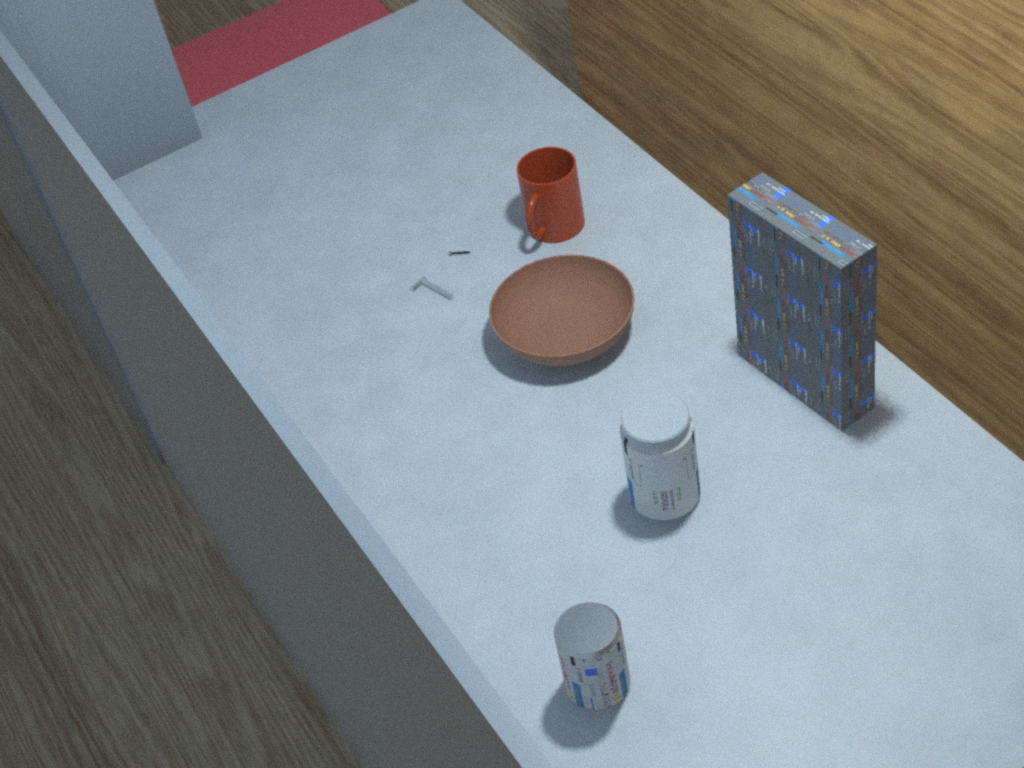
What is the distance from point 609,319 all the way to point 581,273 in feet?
0.276

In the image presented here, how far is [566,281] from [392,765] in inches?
27.46

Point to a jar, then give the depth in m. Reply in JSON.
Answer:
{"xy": [660, 455], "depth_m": 1.888}

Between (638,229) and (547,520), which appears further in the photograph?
(638,229)

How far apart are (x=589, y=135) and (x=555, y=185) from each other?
268 millimetres

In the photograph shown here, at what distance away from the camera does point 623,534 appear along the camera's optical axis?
6.482 feet

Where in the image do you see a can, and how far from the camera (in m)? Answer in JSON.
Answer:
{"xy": [592, 655], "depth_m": 1.733}

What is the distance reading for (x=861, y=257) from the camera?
1.851 m

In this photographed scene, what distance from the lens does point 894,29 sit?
2.192 m

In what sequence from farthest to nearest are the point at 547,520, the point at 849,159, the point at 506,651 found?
the point at 849,159 > the point at 547,520 > the point at 506,651

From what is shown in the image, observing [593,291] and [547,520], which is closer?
[547,520]

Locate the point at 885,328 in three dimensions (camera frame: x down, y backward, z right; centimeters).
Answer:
(-8.9, -260.3, 59.9)

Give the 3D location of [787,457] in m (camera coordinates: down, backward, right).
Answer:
(0.091, -2.021, 0.343)

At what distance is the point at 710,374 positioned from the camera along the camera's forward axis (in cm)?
213.7

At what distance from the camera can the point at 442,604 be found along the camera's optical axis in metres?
1.944

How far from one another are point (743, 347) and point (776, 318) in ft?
0.392

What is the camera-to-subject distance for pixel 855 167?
2.448 m

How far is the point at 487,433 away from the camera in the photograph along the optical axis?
212.4 centimetres

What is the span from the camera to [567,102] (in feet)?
8.503
